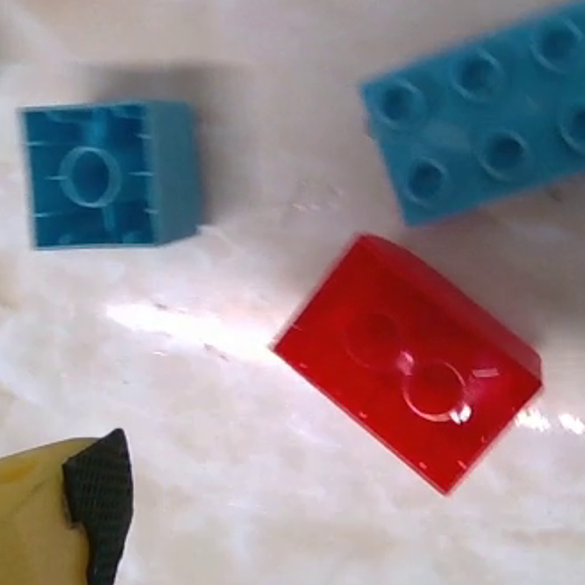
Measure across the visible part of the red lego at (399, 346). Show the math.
Real size ~ 4.6 cm
Edge pixels: (323, 283), (501, 432)
Size in the image = sqrt((501 - 323)**2 + (432 - 283)**2) = 232 px
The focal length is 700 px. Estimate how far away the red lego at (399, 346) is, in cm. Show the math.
Distance = focal length * real size / size in the image = 700 * 4.6 / 232 = 13.9 cm
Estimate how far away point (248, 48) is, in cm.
16.6
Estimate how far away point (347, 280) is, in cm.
14.3
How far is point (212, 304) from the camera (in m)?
0.174
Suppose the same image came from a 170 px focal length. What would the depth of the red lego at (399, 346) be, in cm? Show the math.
Distance = focal length * real size / size in the image = 170 * 4.6 / 232 = 3.4 cm
